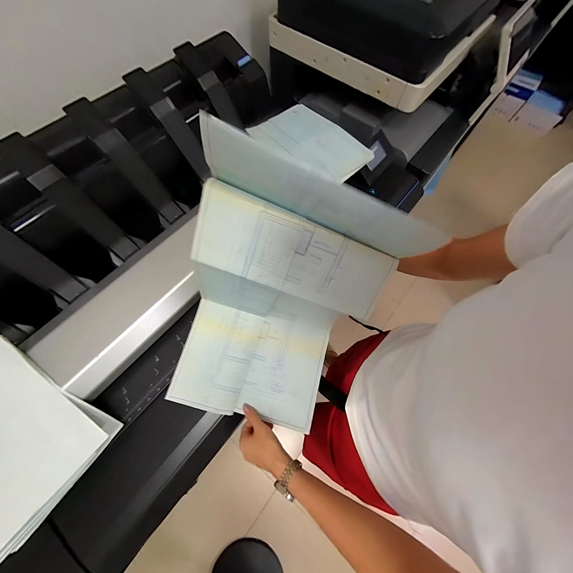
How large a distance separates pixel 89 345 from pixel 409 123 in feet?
4.111

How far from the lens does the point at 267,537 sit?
181.0 centimetres

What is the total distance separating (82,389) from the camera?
46.9 cm

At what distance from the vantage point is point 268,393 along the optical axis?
529 mm

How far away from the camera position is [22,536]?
393mm

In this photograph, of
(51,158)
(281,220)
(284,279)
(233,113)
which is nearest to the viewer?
(281,220)

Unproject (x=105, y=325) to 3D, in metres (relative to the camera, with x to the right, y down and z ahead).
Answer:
(-0.389, 0.083, 0.519)

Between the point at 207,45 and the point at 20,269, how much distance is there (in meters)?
0.763

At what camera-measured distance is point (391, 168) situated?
769 mm

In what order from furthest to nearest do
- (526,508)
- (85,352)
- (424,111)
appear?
(424,111)
(85,352)
(526,508)

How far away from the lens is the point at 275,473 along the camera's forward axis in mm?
418

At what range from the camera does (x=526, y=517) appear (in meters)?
0.152

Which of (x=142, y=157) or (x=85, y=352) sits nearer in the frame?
(x=85, y=352)

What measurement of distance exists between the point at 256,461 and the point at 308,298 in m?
0.327

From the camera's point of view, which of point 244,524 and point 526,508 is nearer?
point 526,508

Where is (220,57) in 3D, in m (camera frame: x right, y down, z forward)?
(-0.198, -0.681, 0.719)

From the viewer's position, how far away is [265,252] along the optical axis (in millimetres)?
357

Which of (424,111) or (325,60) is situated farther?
(424,111)

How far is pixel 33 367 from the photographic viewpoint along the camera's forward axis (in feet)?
1.511

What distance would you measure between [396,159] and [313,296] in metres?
0.665

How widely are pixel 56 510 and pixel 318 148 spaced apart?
3.168 feet

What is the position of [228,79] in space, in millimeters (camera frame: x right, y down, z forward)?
(-184, -655, 762)

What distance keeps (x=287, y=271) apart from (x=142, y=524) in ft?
1.968
